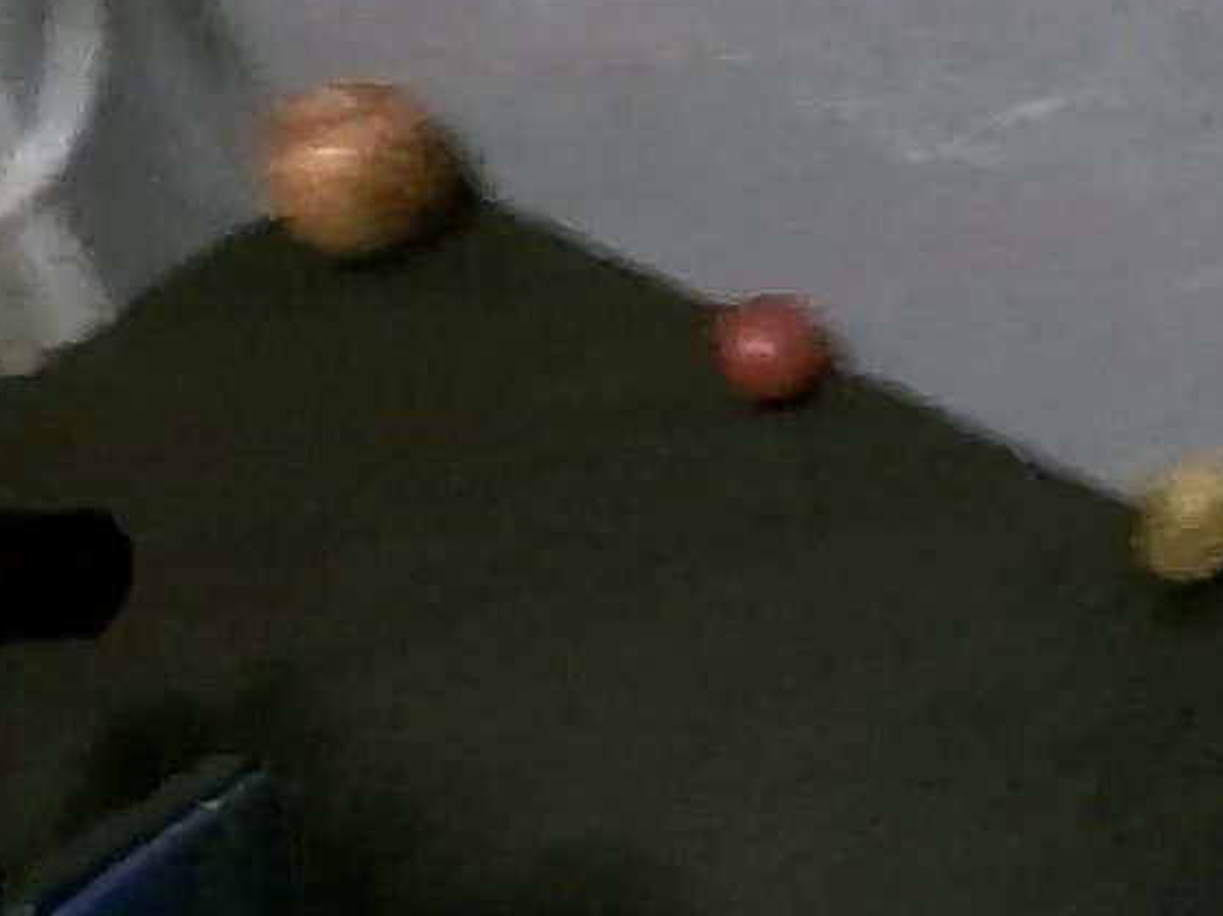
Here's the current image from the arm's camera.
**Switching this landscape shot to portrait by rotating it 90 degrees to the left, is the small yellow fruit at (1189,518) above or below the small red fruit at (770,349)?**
Above

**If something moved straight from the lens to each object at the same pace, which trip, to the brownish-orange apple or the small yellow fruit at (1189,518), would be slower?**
The brownish-orange apple

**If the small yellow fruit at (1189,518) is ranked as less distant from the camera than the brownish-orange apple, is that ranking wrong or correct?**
Correct

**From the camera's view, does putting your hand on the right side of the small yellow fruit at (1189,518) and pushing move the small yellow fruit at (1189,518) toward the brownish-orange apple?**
Yes

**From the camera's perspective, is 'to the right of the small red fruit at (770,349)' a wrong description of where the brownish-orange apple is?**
Yes

